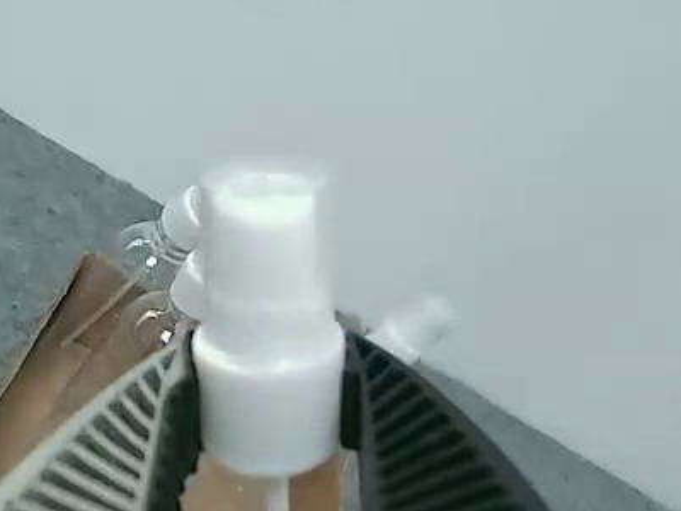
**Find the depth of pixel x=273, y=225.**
0.111 m

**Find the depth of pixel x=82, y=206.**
0.569 m

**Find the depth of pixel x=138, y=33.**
0.564 m

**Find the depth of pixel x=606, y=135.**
0.568 m

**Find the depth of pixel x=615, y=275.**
0.637 m

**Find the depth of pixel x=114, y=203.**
0.597 m

